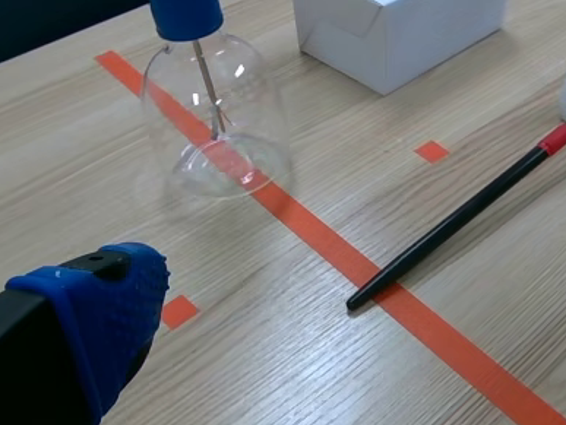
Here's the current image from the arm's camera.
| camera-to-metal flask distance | No metal flask visible |
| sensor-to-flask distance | 37 cm |
